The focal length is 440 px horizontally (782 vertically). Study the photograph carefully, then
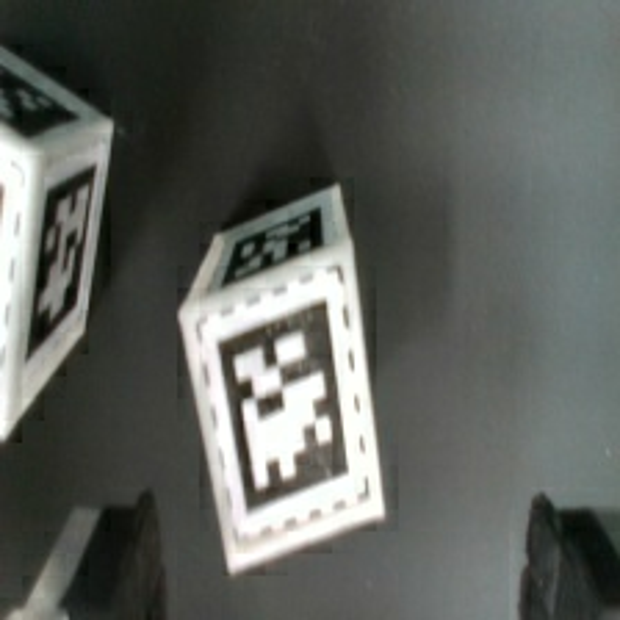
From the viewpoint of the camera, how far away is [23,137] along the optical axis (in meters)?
0.074

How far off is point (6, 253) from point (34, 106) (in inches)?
0.81

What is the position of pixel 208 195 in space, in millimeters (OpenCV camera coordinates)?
(-25, -15, 103)

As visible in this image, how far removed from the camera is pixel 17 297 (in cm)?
7.6

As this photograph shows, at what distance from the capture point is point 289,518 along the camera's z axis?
0.084 meters

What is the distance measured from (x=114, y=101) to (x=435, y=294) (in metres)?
0.079

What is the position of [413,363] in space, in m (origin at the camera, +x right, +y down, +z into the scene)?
(0.025, 0.008, 0.112)

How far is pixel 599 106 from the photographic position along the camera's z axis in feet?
0.333

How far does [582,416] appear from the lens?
0.115 m

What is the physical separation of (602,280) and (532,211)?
21 mm

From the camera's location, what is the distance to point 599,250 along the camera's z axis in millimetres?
107

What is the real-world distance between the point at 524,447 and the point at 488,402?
1.3 cm

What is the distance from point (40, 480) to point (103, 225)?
1.74 inches

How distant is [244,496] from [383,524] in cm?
5.1

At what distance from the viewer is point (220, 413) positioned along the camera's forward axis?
0.080 metres

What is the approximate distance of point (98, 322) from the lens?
10.8 centimetres

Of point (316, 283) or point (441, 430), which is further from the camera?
point (441, 430)

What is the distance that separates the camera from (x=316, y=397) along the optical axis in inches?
3.14

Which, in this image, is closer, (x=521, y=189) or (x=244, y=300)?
(x=244, y=300)

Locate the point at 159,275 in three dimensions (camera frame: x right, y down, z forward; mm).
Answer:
(-38, -4, 106)

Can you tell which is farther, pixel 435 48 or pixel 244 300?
pixel 435 48
